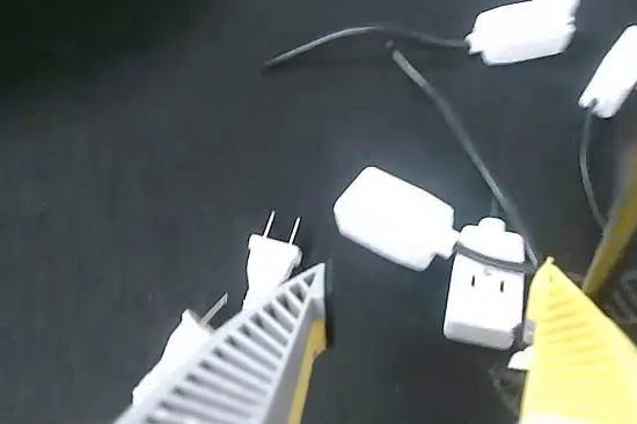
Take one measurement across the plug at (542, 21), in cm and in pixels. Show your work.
Physical size ≈ 3.6 cm
Endpoints: (529, 1), (562, 51)
Size in the image = √((562 - 529)² + (51 - 1)²) = 60 px
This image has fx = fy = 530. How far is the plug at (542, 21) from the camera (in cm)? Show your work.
Distance from the camera = focal length × physical size / size in the image = 530 × 3.6 / 60 = 31.8 cm
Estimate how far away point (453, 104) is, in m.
0.31
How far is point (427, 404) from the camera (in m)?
0.22
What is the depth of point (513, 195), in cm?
27.7
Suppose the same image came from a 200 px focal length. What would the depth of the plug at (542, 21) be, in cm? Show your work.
Distance from the camera = focal length × physical size / size in the image = 200 × 3.6 / 60 = 12.0 cm
